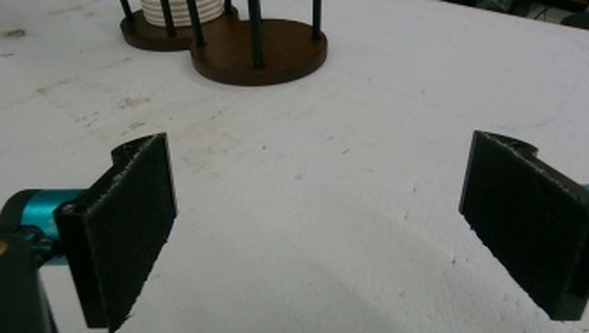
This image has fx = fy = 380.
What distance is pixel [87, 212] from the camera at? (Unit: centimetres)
6.7 centimetres or so.
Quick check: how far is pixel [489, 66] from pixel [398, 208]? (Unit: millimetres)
I'd say 174 millimetres.
